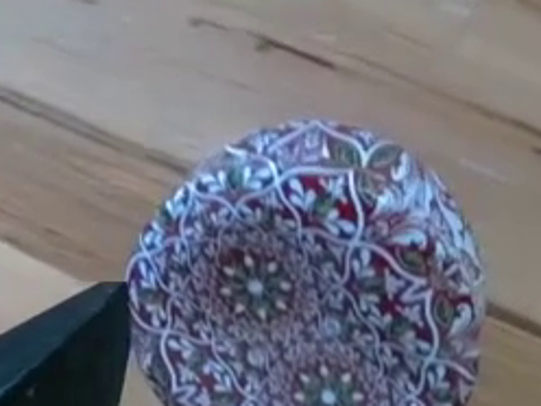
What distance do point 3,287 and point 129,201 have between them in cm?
4.5

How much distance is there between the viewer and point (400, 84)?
131mm

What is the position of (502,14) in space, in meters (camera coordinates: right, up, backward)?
(0.041, 0.033, -0.121)

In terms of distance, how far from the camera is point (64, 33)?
14.5 centimetres

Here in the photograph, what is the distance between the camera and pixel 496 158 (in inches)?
5.18

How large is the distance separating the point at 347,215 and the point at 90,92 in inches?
3.20

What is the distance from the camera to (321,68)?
13.4 cm

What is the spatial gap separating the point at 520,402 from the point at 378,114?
71 millimetres

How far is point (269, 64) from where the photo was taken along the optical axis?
5.36 inches

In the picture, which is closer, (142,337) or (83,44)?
(142,337)

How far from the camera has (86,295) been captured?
0.100m

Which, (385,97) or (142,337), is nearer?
(142,337)

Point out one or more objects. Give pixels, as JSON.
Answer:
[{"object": "pink patterned holder", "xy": [308, 300]}]

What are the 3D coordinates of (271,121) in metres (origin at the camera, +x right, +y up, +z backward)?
(0.000, 0.016, -0.141)

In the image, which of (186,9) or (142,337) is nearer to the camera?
(142,337)

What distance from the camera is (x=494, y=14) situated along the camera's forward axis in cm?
12.2

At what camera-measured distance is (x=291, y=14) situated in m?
0.131

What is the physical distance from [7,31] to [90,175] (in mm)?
35
